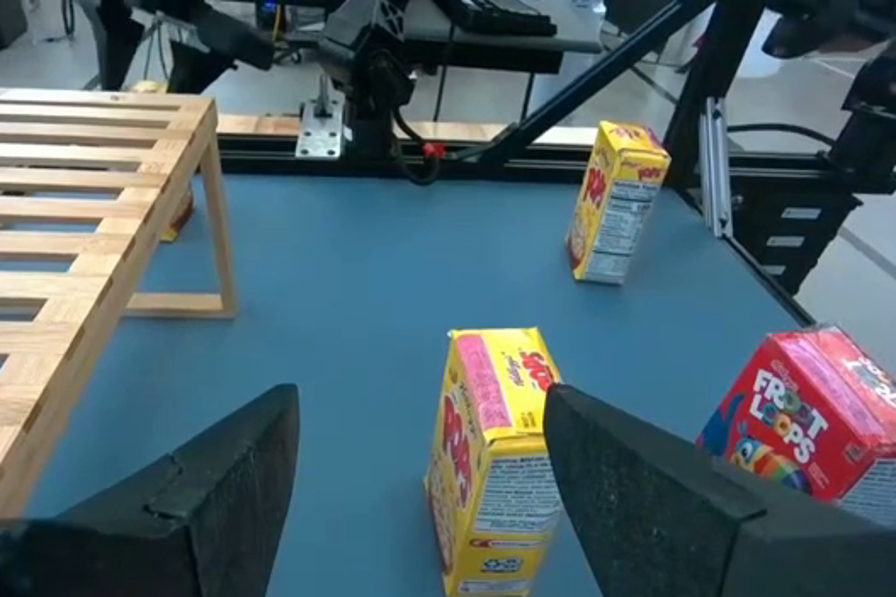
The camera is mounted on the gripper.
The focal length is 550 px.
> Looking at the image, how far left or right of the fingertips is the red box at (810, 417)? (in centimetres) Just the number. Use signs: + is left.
-18.2
